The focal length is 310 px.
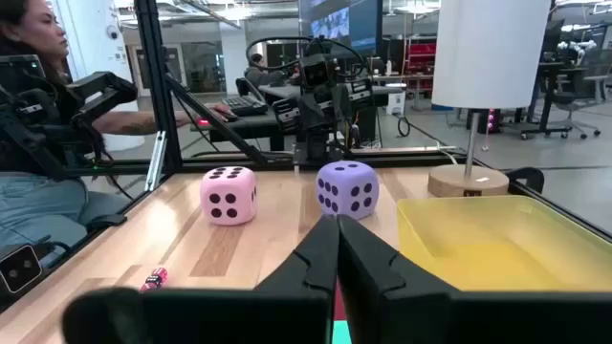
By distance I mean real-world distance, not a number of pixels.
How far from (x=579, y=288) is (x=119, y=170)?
2.961 ft

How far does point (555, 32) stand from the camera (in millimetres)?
4110

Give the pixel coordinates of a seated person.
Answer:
(40, 207)

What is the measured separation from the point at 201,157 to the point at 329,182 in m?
0.457

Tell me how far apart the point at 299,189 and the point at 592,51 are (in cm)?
533.4

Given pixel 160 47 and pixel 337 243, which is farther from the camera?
pixel 160 47

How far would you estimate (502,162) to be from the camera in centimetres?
316.8

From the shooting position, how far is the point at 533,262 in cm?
39.4

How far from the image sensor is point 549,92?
4120mm

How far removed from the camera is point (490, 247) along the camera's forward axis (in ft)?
1.406

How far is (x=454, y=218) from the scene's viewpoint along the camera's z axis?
1.383 ft

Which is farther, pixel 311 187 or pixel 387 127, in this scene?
pixel 387 127

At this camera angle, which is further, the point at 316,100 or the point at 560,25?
the point at 560,25

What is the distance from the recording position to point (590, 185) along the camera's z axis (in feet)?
8.667

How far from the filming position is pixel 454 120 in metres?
4.658

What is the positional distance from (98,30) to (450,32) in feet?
12.371

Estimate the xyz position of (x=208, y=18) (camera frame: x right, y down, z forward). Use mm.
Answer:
(-1411, -2208, 4447)

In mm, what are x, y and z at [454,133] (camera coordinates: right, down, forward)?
(1956, -524, 4133)
